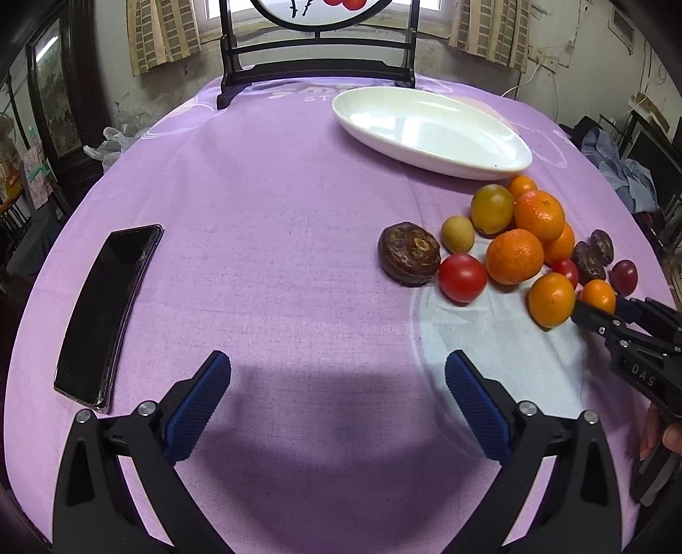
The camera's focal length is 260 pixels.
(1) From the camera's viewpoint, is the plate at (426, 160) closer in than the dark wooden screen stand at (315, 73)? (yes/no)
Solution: Yes
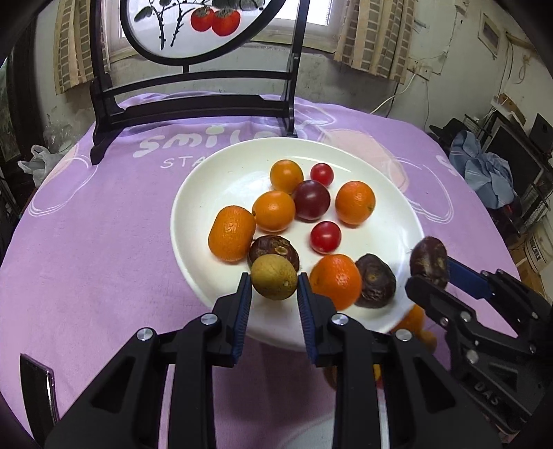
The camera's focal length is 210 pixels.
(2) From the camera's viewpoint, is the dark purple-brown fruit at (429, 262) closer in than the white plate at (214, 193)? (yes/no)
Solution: Yes
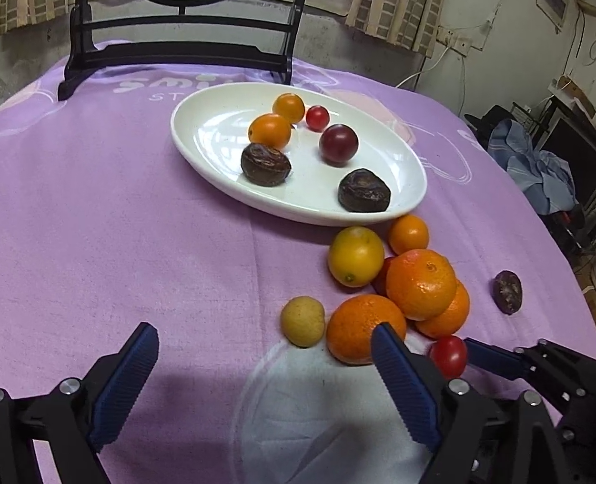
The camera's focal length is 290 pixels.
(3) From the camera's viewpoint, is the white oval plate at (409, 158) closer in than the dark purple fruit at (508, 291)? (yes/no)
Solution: No
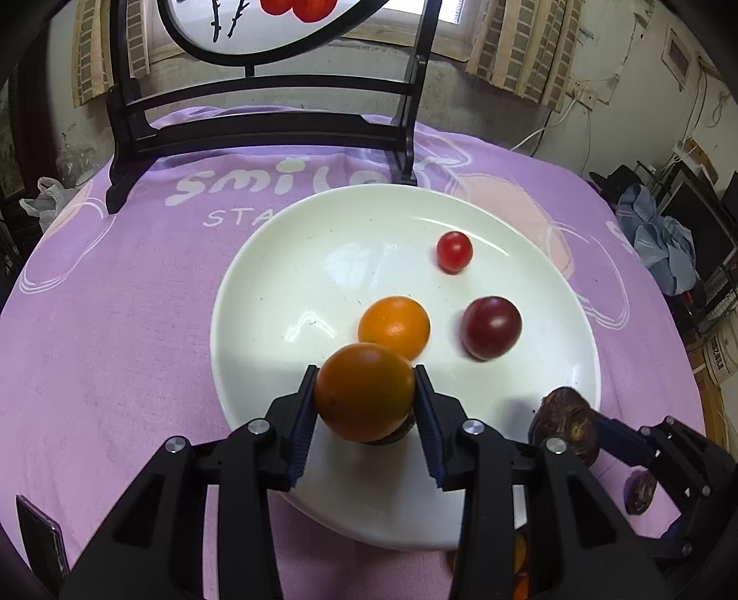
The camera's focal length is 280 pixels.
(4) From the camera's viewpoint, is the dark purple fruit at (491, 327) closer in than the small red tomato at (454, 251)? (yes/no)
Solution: Yes
